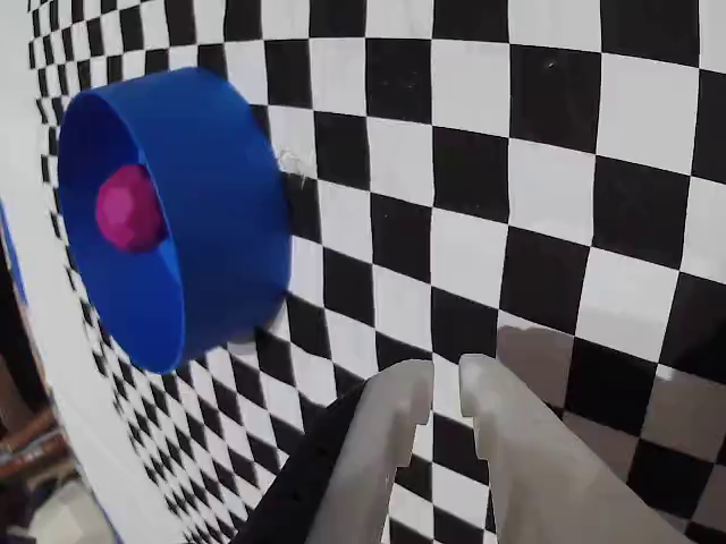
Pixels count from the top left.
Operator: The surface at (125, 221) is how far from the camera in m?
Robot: approx. 0.198m
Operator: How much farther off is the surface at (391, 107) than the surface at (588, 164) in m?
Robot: approx. 0.027m
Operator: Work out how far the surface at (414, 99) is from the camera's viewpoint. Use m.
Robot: approx. 0.141m
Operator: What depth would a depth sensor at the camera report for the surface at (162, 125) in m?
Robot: approx. 0.157m
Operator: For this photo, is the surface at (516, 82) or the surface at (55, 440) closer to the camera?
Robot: the surface at (516, 82)
